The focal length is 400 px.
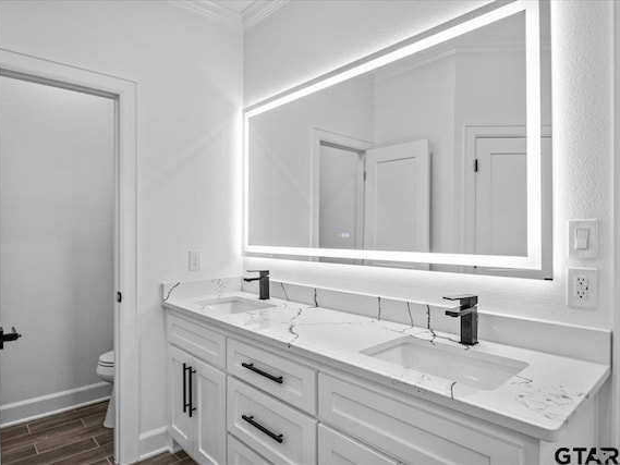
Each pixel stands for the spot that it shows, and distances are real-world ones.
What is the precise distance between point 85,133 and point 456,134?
255 centimetres

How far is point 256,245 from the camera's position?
8.33 ft

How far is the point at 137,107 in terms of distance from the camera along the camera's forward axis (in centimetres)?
218

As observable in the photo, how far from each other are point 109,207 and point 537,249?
9.12ft

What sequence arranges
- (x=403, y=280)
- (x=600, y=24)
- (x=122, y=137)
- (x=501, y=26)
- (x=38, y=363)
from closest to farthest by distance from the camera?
(x=600, y=24), (x=501, y=26), (x=403, y=280), (x=122, y=137), (x=38, y=363)

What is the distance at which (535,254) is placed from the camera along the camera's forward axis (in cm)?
137

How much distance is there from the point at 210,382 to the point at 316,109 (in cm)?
151

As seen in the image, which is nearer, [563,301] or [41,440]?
[563,301]

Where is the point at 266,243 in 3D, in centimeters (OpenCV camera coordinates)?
(-28, 7, 249)

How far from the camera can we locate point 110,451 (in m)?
2.21

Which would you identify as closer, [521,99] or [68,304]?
[521,99]

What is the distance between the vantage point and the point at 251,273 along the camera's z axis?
8.57 feet

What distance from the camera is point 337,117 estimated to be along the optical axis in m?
2.07

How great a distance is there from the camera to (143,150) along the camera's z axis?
220 centimetres

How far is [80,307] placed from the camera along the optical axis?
110 inches

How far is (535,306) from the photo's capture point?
137cm

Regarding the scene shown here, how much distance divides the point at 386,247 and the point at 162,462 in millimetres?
1673

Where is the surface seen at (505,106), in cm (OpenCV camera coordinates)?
(70, -46, 146)

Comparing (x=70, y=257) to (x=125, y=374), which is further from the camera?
(x=70, y=257)

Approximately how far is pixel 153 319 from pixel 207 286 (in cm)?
36

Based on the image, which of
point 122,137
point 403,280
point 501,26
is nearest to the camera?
point 501,26

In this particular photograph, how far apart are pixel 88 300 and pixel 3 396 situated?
2.46 feet

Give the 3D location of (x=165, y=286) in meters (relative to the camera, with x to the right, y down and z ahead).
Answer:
(-0.83, 0.31, 2.25)
